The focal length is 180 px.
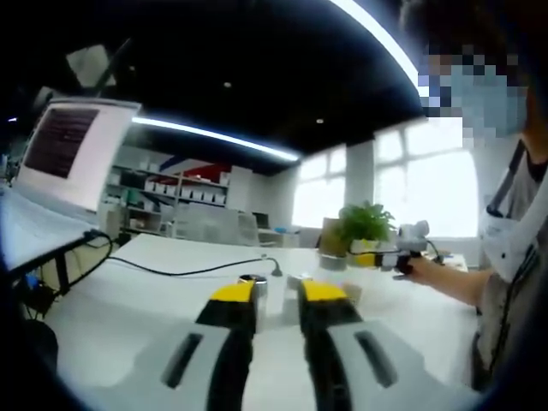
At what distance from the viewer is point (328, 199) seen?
3.623 m

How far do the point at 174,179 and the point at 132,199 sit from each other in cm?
190.3

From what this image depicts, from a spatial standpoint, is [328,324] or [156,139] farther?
[156,139]

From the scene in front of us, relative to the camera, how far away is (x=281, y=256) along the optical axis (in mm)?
946

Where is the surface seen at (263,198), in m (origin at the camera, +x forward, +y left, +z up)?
(5.648, 0.451, 0.171)

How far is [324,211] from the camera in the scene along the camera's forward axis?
3.658 meters

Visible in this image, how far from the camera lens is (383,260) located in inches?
12.39

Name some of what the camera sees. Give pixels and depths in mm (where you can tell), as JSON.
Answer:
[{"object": "bright windows", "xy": [446, 188]}, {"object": "white table", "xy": [129, 282]}, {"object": "small dark-capped jar", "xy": [260, 290]}, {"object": "potted plant", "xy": [364, 224], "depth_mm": 975}]

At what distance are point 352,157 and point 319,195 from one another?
3.717 ft

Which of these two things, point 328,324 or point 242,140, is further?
point 242,140

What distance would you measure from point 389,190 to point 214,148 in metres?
4.618

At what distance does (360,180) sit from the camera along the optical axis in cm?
295.4

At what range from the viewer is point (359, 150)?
9.985 ft

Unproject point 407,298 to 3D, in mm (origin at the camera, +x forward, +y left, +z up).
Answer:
(341, -355, -260)

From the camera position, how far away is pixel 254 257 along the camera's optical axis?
82.7 cm

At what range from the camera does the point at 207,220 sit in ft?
4.618

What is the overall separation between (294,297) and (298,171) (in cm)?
469.0

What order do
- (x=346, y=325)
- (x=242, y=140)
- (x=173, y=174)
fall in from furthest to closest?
(x=173, y=174)
(x=242, y=140)
(x=346, y=325)
